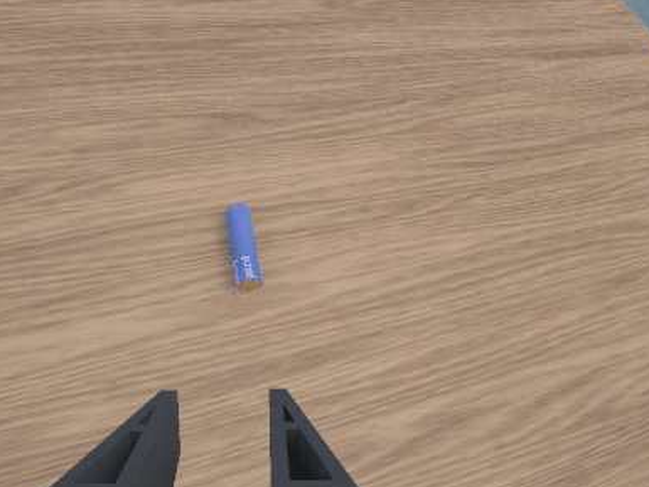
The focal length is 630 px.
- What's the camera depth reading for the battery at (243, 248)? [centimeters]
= 34
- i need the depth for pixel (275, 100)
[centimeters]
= 44
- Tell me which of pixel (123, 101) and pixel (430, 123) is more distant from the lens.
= pixel (430, 123)
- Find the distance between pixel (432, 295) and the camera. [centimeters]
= 39
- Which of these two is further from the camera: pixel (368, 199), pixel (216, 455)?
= pixel (368, 199)
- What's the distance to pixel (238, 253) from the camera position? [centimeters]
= 34
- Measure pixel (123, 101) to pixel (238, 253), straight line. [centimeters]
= 13
